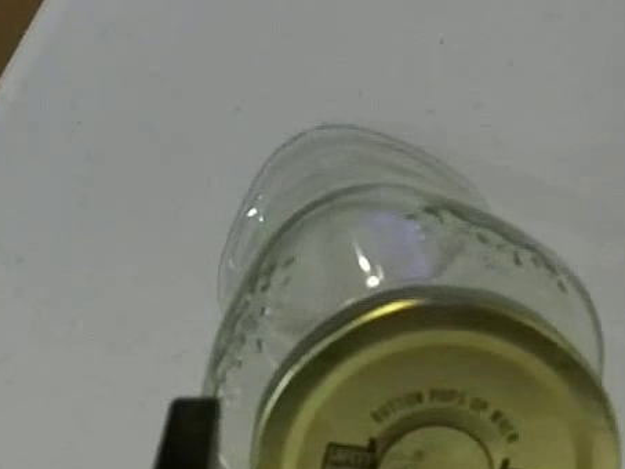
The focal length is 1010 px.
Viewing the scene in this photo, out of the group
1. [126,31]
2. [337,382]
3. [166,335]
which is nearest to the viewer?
[337,382]

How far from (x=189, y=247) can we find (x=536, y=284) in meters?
0.182

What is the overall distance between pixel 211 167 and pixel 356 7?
2.78 inches

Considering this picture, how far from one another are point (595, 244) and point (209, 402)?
23.3 cm

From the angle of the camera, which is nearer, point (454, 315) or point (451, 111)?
point (454, 315)

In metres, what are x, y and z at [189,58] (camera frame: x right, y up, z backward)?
(-0.040, 0.057, -0.337)

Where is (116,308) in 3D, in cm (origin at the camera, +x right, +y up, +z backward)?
(-6.9, -2.6, -35.5)

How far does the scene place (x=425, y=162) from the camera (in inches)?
13.64

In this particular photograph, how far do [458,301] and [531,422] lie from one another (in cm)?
2.4

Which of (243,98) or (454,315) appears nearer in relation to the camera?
(454,315)

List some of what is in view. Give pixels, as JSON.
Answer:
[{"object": "jar", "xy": [385, 251]}]

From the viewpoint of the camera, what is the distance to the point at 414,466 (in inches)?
6.63

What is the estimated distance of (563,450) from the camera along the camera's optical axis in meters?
0.168

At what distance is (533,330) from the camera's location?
167mm

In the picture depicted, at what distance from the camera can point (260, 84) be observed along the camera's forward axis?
34.0cm

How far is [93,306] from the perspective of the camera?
0.355 meters

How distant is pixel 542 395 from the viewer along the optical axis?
6.54 inches

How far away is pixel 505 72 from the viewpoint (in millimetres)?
341
